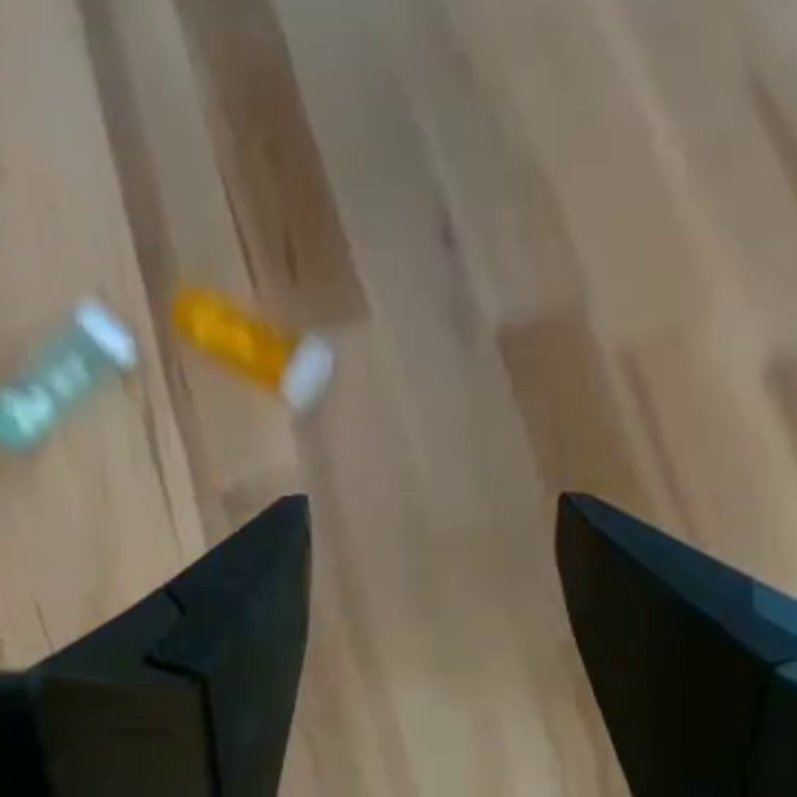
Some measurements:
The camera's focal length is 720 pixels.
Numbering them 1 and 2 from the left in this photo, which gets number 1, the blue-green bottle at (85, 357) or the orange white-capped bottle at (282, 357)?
The blue-green bottle

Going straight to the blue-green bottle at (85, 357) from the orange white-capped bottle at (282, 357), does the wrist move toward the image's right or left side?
Left

